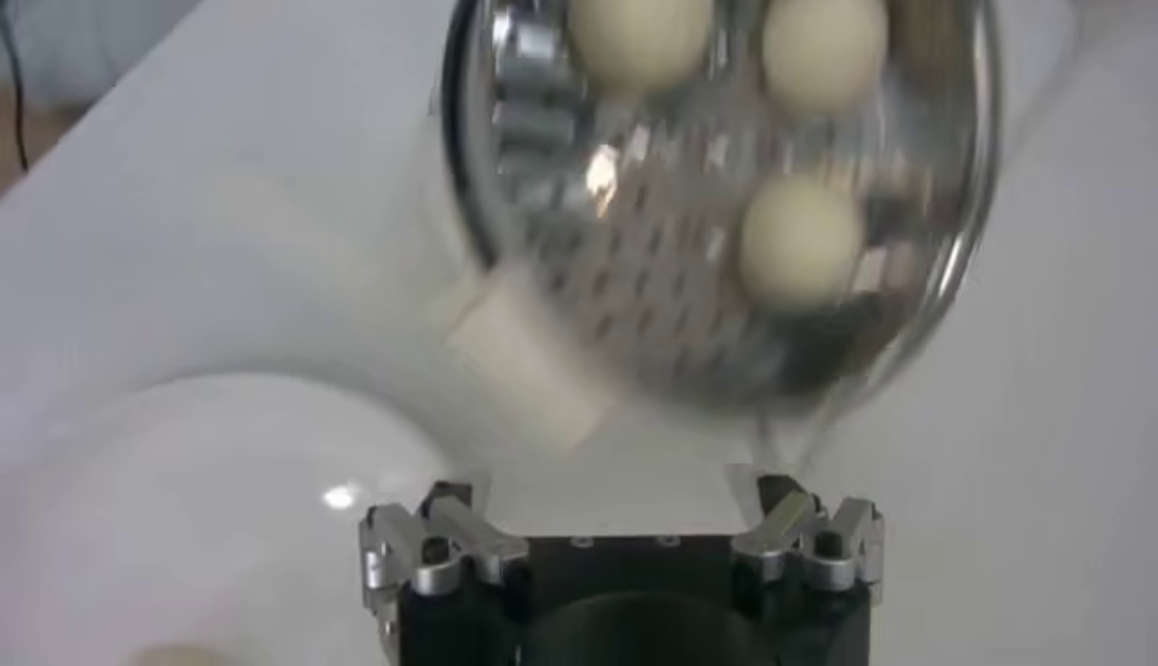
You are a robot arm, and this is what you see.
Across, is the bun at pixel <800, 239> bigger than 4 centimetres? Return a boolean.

True

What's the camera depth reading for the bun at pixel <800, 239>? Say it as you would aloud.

Thirty-two centimetres.

